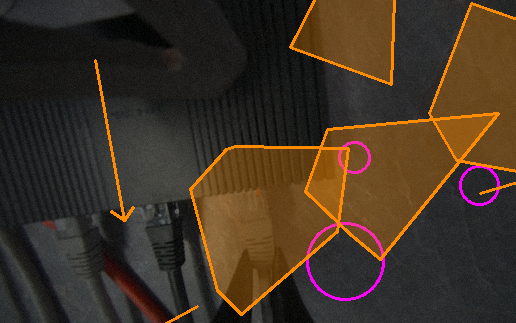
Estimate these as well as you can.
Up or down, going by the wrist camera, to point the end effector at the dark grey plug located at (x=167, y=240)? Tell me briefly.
Camera frame says up.
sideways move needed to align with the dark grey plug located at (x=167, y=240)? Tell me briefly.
That's 1.7 inches left.
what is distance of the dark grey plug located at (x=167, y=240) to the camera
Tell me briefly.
I'd estimate 3.3 inches.
